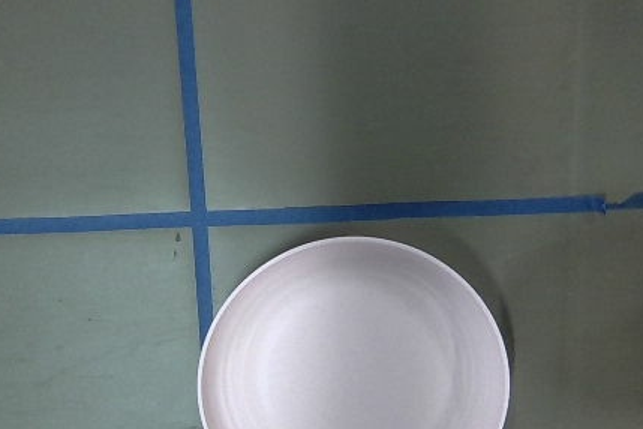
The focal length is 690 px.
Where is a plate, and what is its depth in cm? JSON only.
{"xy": [354, 363], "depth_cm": 46.4}
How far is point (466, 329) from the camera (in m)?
0.446
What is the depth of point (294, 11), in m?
0.419
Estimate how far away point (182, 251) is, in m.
0.454
